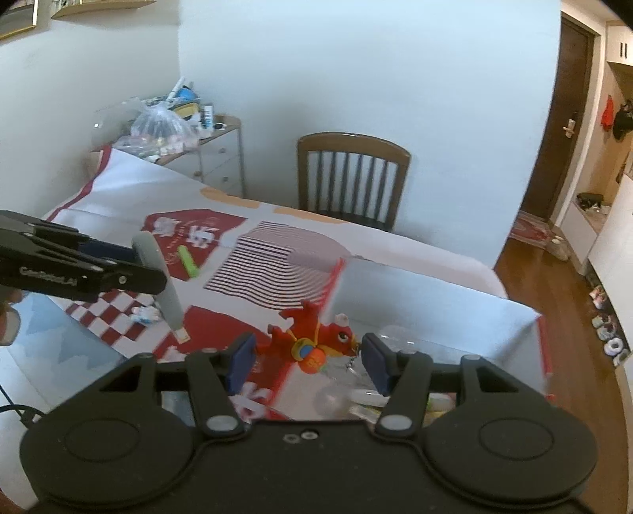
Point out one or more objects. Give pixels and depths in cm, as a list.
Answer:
- orange ball [313,360]: 13.2 cm

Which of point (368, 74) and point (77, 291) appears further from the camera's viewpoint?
point (368, 74)

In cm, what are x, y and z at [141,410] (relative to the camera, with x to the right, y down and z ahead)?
(-3.9, 3.3, 5.5)

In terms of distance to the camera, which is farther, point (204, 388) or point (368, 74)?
point (368, 74)

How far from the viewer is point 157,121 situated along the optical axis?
2.748 ft

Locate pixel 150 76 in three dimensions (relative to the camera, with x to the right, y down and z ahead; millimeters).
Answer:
(-708, -865, 958)

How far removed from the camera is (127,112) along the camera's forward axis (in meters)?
0.814

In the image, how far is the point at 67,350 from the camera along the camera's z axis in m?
0.341

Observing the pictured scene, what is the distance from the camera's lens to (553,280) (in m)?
1.682

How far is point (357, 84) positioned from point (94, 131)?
1.006 m

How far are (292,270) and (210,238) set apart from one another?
18.4 cm

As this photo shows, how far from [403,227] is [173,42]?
1.431m

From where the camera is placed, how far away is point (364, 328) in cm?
41.1

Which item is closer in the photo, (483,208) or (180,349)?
(180,349)

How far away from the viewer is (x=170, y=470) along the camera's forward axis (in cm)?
4.0

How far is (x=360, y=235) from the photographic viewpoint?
58.8 centimetres

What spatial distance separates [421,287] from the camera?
348mm

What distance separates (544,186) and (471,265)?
2.625 m
